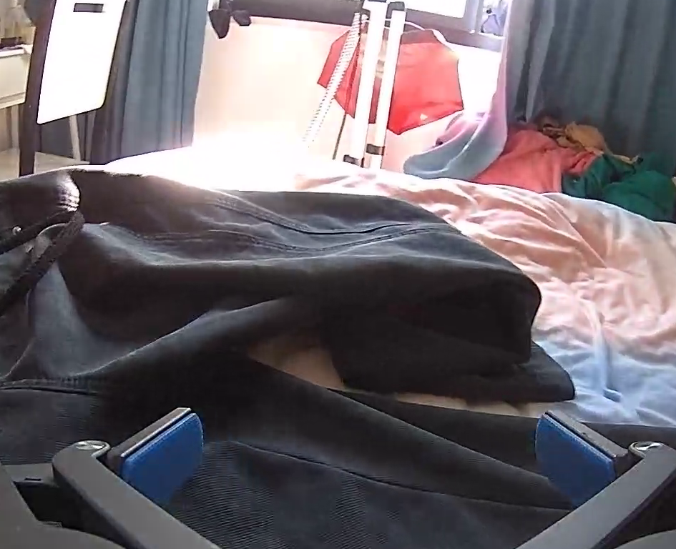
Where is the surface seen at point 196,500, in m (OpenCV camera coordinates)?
(-0.067, 0.103, 0.224)

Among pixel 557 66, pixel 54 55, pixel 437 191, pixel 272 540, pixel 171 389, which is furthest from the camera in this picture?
pixel 557 66

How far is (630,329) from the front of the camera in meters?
0.472

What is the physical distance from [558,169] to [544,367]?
1200 millimetres

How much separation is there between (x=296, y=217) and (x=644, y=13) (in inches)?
66.22

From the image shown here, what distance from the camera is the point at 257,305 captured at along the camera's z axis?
0.326 m

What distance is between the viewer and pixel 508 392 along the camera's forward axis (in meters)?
0.356

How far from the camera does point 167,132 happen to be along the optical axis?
5.877 ft

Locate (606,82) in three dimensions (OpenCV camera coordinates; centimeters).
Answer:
(91.1, -67.1, 158.3)

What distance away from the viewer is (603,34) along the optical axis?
5.017 feet

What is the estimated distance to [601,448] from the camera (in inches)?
3.95

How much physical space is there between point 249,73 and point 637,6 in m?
1.397

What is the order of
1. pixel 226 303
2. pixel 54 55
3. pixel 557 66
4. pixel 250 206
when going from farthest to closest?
pixel 557 66, pixel 54 55, pixel 250 206, pixel 226 303

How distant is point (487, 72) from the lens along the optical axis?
63.94 inches

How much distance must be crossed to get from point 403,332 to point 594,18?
1679 millimetres

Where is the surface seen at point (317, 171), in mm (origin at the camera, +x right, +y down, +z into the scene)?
(-28, -136, 693)

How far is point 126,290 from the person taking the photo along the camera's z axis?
12.95 inches

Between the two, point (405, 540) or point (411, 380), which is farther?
point (411, 380)

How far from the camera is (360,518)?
228mm

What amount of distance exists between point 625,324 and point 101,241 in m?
0.486

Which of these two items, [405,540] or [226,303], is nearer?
[405,540]

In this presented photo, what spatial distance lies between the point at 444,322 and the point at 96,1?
4.297 ft
